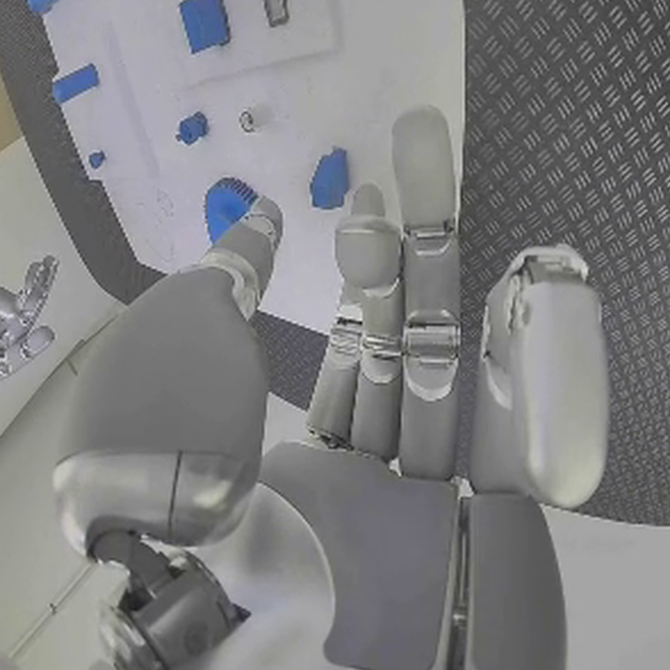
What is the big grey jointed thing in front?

It is a robotic hand with jointed fingers.

Which is closer: the small peg at (333, 174), the spot at pixel (500, 126)?

spot at pixel (500, 126)

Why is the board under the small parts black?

It isn't black; it's white.

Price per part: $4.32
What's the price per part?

$4.32

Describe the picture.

A grey robotic hand reaches over a white surface scattered with small blue pieces, with dark textured material around it.

